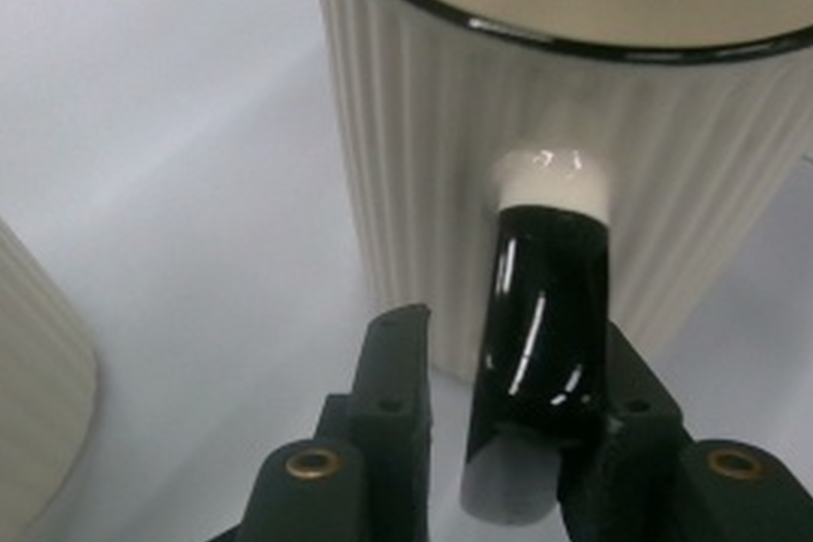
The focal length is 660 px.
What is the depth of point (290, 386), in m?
0.16
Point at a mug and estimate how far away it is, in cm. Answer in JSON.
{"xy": [582, 100], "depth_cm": 7.7}
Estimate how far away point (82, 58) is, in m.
0.22
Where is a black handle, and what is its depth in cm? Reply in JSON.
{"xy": [537, 417], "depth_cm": 6.3}
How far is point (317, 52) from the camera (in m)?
0.22
